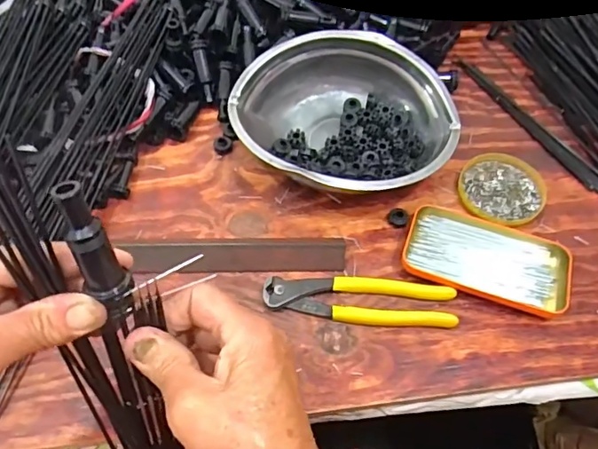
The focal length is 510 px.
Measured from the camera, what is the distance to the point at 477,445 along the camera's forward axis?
937 mm

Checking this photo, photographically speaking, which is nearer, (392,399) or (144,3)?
(392,399)

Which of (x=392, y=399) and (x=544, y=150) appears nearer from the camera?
(x=392, y=399)

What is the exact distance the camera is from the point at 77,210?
230 mm

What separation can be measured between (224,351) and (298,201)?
271 millimetres

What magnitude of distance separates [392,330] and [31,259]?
0.294 metres

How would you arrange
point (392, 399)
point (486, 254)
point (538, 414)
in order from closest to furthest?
1. point (392, 399)
2. point (486, 254)
3. point (538, 414)

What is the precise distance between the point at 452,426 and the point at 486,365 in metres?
0.609

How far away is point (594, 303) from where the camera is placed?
0.459 m

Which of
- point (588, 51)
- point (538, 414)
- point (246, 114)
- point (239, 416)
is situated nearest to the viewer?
point (239, 416)

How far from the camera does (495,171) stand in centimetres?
53.4

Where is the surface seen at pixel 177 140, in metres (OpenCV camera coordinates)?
(-0.132, -0.091, 0.555)

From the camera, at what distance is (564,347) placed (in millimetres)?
439

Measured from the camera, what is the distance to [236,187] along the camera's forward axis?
0.521m

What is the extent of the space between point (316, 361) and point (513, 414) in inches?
28.44

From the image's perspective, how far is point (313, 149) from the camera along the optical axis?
53.2 centimetres

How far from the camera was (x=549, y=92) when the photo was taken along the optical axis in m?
0.616

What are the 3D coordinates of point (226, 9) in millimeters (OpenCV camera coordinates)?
(-84, -251, 596)

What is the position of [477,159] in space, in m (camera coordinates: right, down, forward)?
(0.190, -0.069, 0.544)

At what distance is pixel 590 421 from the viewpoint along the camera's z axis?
111.8 centimetres

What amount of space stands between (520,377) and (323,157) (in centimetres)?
27.3

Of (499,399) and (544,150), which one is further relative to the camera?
(544,150)

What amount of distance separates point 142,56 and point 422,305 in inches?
15.53
